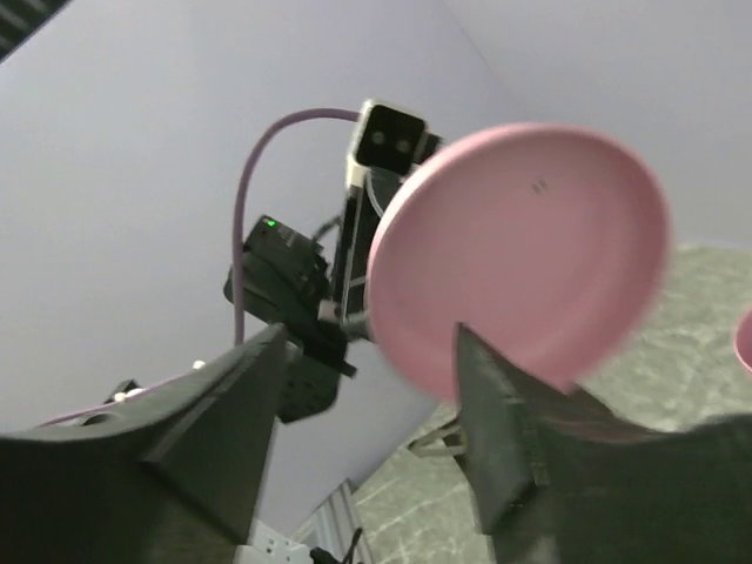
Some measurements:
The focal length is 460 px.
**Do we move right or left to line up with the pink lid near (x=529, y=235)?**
right

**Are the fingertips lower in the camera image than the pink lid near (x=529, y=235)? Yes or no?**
yes

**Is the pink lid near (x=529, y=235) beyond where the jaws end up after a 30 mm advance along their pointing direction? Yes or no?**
yes

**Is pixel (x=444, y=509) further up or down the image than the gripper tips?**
down

